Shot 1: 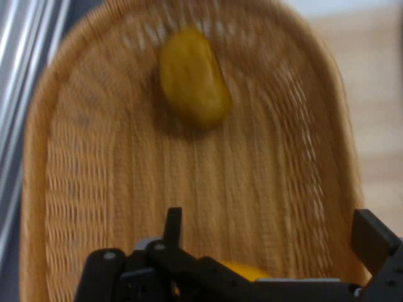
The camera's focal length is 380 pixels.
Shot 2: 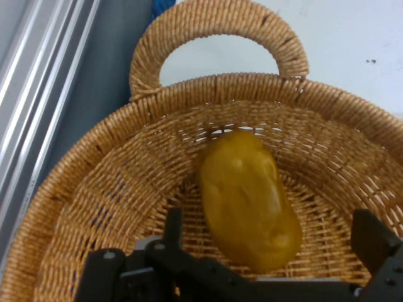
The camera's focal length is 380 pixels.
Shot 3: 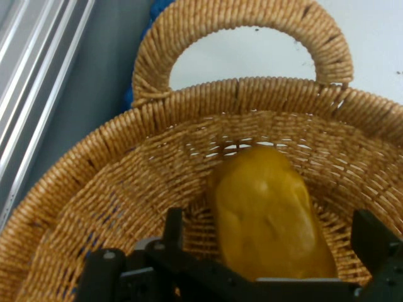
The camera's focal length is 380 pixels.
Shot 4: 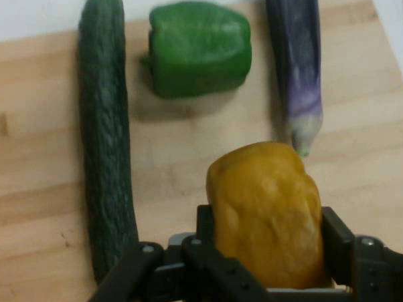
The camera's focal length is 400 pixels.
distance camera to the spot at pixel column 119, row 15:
0.323 metres
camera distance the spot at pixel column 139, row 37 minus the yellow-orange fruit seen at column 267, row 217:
0.192 metres
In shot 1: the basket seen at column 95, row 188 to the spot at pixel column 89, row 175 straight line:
0.013 metres
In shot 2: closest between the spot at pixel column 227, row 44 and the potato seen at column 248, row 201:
the potato seen at column 248, row 201
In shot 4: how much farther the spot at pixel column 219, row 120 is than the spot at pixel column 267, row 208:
0.172 metres
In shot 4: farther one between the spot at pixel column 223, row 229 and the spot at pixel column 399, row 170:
the spot at pixel column 399, row 170
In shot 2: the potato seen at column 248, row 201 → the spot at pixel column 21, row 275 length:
0.135 metres
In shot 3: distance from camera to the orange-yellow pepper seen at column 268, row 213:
0.183 metres
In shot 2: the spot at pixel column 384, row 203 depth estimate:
0.239 metres
